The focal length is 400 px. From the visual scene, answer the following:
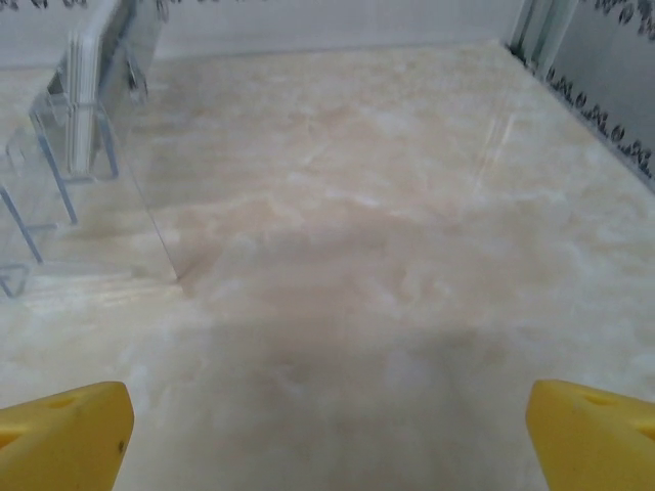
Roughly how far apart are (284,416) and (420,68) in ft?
1.065

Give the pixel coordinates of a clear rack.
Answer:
[97, 92]

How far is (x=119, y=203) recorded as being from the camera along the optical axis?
9.44 inches

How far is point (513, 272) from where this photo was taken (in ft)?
0.684

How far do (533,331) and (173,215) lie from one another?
0.658 ft

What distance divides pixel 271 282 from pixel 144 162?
13.7cm

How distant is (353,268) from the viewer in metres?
0.210

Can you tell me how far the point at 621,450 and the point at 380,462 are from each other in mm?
99

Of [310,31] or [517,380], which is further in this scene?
[310,31]

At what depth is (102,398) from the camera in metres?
0.084

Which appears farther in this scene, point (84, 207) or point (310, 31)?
point (310, 31)

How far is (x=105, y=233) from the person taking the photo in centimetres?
22.3

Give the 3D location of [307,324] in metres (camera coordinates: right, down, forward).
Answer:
(-0.009, 0.035, 0.187)

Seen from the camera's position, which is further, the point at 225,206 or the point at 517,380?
the point at 225,206

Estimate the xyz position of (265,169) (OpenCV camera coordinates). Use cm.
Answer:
(-4.1, -5.3, 26.4)

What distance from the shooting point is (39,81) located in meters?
0.340

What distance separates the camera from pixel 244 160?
0.270 m

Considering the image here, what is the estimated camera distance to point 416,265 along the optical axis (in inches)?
8.31
